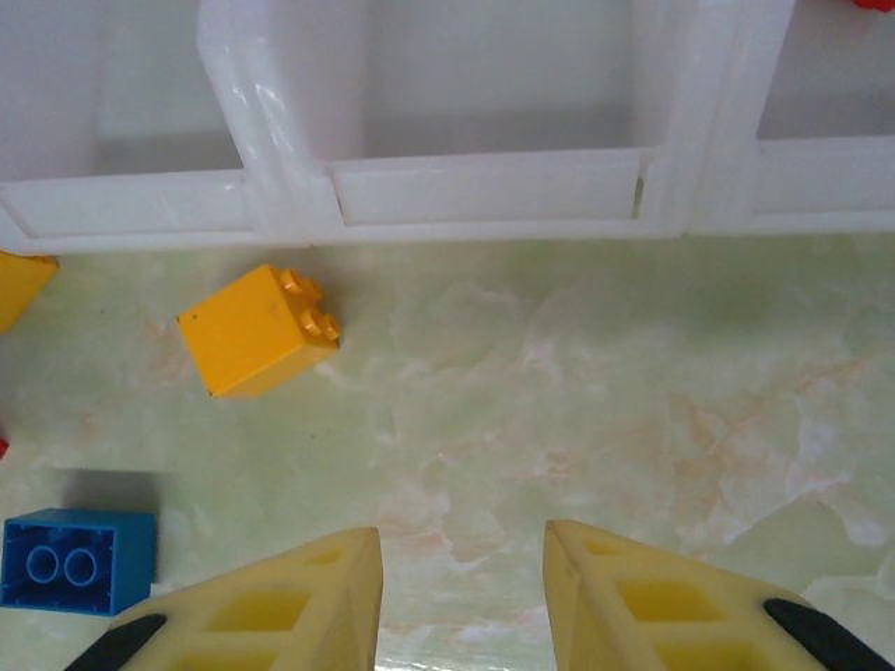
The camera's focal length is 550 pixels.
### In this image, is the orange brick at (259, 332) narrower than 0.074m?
yes

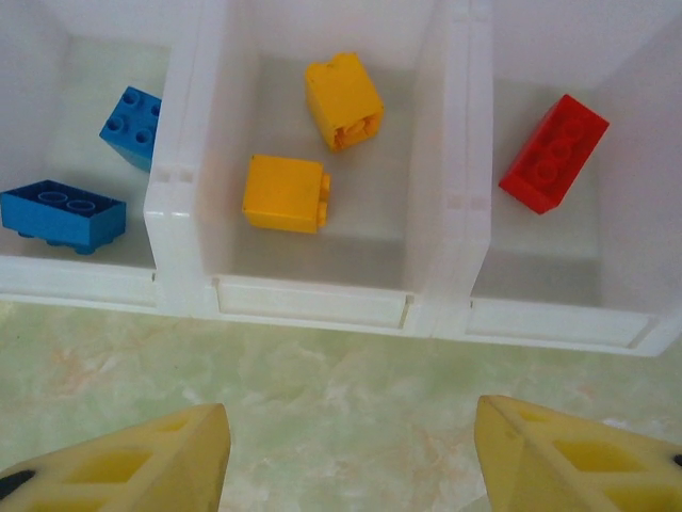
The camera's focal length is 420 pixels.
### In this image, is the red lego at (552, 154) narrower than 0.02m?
no

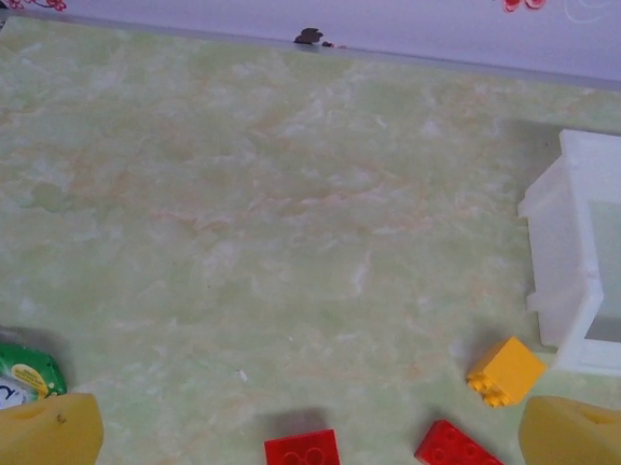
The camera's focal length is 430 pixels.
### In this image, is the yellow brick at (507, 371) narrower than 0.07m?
yes

